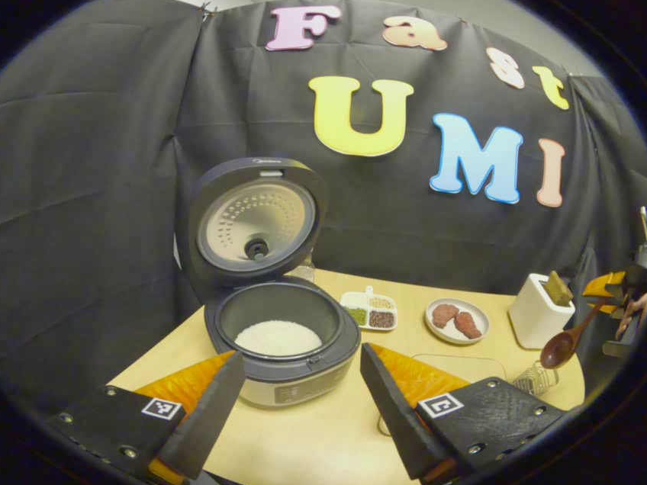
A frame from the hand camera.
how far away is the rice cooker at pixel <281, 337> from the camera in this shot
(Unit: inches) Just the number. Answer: 18.4
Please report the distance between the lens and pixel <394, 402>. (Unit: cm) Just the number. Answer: 8.0
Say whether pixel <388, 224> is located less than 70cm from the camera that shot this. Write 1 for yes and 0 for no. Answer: 0
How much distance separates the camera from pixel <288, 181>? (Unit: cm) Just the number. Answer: 34.3
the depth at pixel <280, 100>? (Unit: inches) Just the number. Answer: 28.3
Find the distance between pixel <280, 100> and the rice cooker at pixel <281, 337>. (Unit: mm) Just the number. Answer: 842
